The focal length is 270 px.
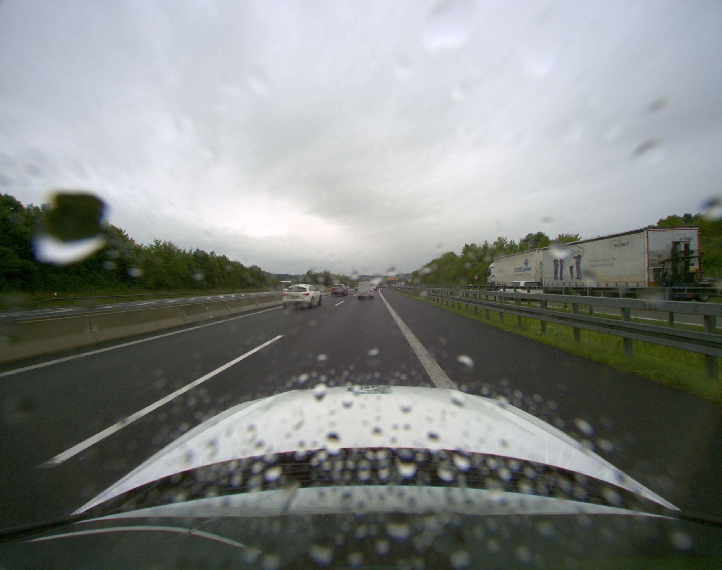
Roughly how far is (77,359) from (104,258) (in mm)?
47347

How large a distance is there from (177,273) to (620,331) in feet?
228

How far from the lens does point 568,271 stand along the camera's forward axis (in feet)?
62.8

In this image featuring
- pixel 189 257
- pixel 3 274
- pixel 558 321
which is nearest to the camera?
pixel 558 321

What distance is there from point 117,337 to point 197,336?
2205mm

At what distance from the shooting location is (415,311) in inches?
593

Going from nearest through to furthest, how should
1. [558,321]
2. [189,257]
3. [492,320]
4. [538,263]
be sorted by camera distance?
[558,321]
[492,320]
[538,263]
[189,257]

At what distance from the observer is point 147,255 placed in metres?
51.6

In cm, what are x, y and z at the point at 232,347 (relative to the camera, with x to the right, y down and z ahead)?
(-333, 158, 672)

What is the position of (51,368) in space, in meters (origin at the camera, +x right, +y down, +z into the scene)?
(-5.95, 1.59, 5.11)

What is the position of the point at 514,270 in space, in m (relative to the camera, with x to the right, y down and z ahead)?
(14.52, -1.19, 26.47)

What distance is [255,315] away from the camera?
46.6 ft

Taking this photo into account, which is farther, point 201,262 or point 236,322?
point 201,262

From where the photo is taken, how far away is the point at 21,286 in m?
29.0

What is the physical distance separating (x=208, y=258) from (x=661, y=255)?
8166 cm

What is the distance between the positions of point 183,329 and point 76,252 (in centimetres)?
4250

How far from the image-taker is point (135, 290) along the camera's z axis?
44967 mm

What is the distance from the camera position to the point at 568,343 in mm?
6164

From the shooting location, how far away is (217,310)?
13.6 meters

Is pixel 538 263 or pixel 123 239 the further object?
pixel 123 239

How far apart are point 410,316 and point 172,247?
2755 inches

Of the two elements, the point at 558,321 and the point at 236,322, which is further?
the point at 236,322

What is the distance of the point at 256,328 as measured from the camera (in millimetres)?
9847
